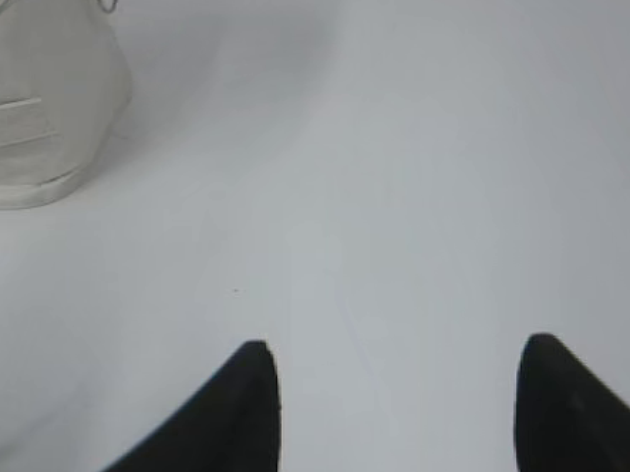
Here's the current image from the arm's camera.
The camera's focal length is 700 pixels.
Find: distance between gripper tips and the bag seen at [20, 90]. 33.1 centimeters in a straight line.
